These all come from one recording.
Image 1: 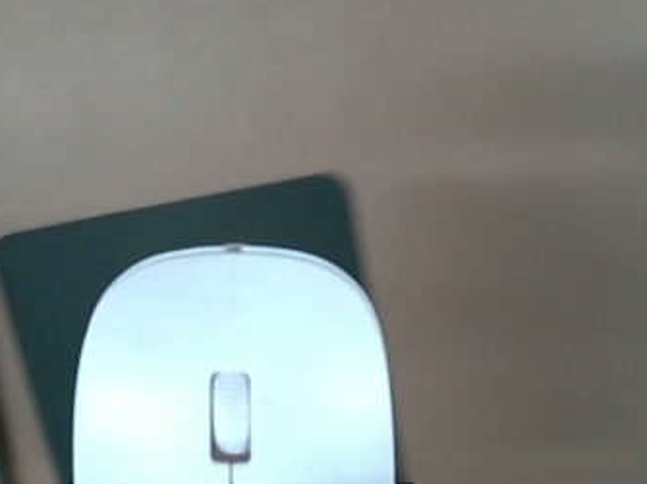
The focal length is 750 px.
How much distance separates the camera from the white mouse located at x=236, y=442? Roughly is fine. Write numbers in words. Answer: twelve centimetres
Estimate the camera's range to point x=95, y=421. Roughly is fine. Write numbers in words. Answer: twelve centimetres
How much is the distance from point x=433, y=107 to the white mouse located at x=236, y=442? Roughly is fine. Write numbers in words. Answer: twenty centimetres
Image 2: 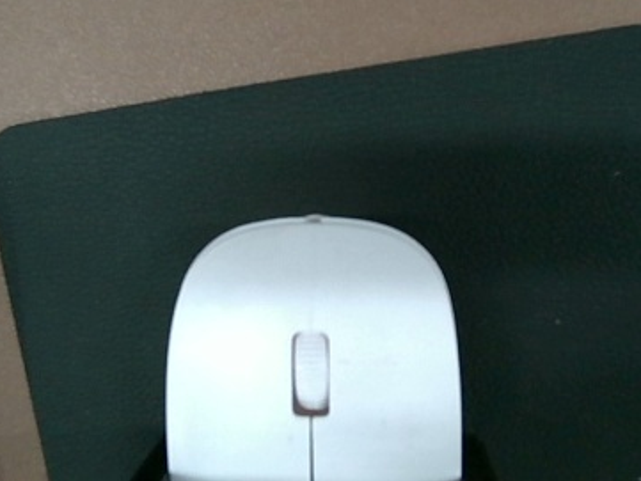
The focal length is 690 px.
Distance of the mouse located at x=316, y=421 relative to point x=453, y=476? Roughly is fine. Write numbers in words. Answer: three centimetres
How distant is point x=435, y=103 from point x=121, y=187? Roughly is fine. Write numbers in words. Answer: seven centimetres
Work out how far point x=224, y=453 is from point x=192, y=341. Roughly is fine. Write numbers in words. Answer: two centimetres
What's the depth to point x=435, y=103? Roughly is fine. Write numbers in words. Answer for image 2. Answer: fifteen centimetres
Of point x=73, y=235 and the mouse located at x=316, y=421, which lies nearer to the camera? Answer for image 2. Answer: the mouse located at x=316, y=421
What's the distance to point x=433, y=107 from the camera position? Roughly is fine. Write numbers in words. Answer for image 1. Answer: thirty centimetres
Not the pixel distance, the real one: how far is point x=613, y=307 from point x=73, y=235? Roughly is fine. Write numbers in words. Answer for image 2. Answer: thirteen centimetres
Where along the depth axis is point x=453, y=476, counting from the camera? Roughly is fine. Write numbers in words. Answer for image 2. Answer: twelve centimetres
